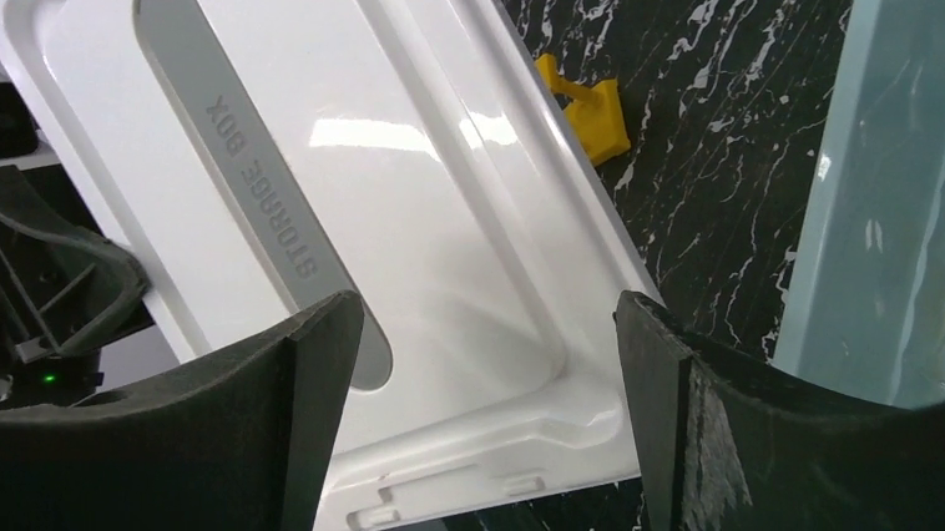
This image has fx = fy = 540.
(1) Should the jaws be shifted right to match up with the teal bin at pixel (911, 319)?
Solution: yep
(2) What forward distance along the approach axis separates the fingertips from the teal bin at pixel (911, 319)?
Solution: The teal bin at pixel (911, 319): 65 millimetres.
